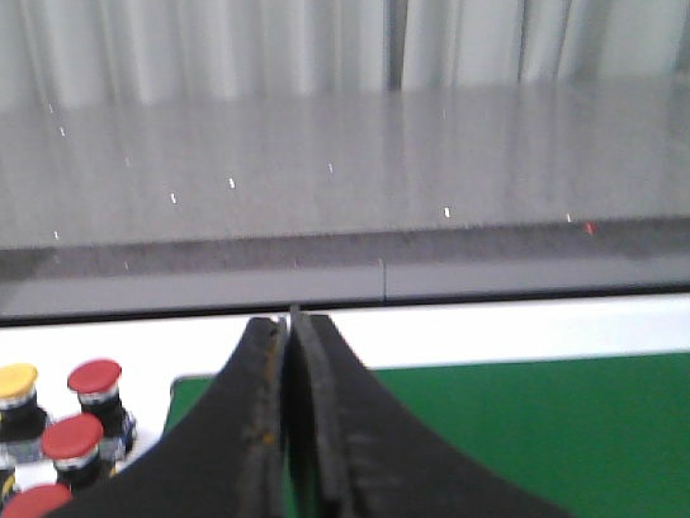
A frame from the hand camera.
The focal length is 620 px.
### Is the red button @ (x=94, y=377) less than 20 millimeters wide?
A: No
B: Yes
A

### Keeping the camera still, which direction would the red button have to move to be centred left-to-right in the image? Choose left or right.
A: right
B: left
A

